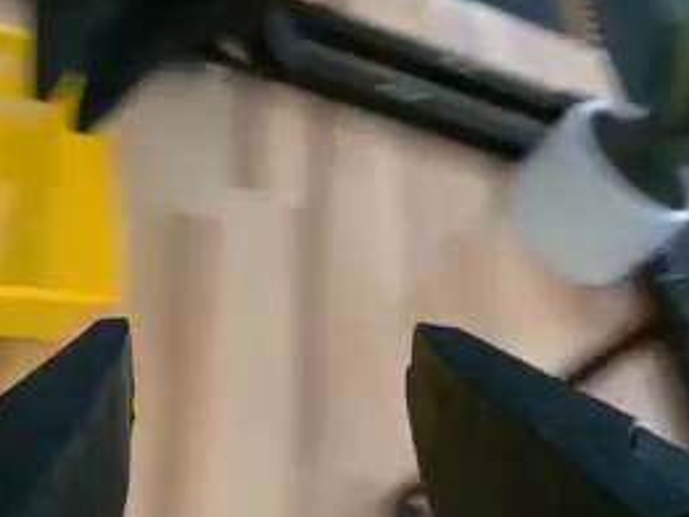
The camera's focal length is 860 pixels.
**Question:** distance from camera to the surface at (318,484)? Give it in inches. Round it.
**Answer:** Approx. 16 inches.

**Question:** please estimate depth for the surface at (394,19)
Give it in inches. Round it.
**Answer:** Approx. 25 inches.

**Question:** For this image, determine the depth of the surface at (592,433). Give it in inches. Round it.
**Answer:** Approx. 3 inches.

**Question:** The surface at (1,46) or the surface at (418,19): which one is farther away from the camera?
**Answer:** The surface at (418,19).

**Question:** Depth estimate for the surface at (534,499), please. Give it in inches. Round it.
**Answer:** Approx. 3 inches.

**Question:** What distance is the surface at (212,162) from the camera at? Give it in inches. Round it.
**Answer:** Approx. 19 inches.

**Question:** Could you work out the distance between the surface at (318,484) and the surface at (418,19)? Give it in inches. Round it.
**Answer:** Approx. 15 inches.

